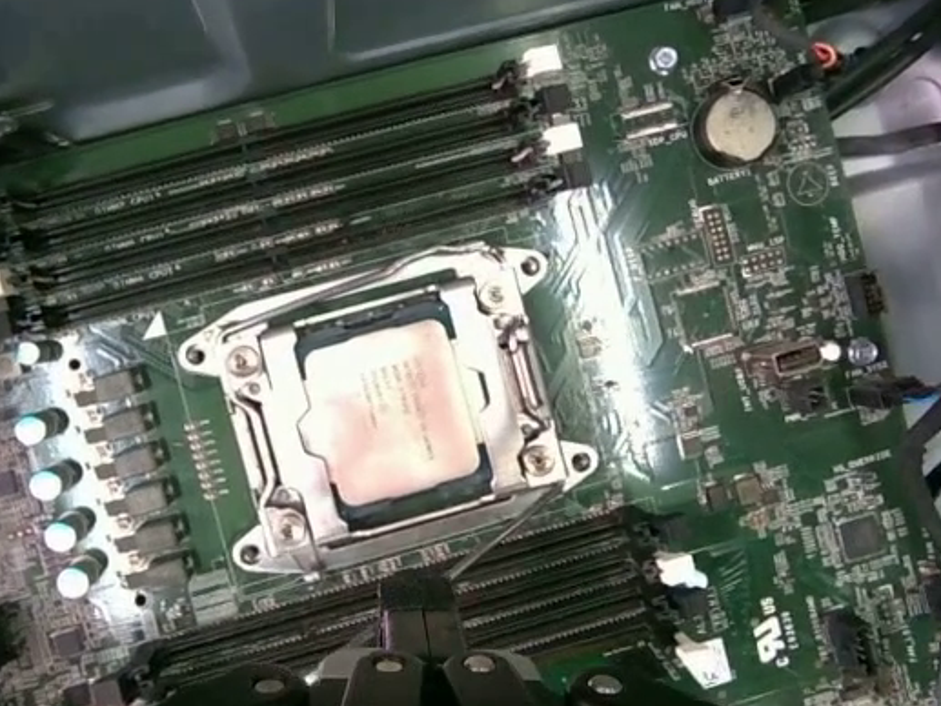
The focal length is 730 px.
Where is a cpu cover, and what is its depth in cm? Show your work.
Pixel: (510, 383)
Endpoints: (240, 452), (537, 365)
Span in the image = √((537 - 240)² + (452 - 365)²) = 309 px
Real span ≈ 8.2 cm
Distance = focal length × real span / span in the image = 730 × 8.2 / 309 = 19.4 cm
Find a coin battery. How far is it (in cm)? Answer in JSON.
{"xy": [734, 124], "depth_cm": 19.7}
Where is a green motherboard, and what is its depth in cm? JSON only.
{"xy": [707, 397], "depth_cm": 20.3}
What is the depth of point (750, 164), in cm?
20.3
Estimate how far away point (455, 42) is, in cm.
19.5
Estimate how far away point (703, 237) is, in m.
0.20
